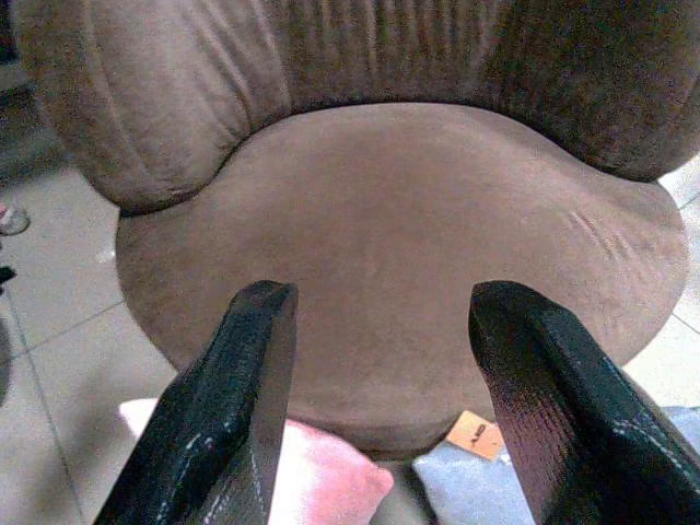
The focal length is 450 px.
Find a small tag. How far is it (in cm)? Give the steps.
Pixel: (473, 432)
Edge pixels: (469, 451), (484, 420)
Span in the image = √((484 − 469)² + (451 − 420)²) = 34 px
True span ≈ 3.3 cm
Distance from the camera = focal length × true span ÷ span in the image = 450 × 3.3 ÷ 34 = 43.7 cm
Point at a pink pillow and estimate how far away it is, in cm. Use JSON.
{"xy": [329, 483], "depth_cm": 39.3}
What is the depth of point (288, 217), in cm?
52.5
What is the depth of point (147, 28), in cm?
47.0
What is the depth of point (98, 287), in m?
0.929
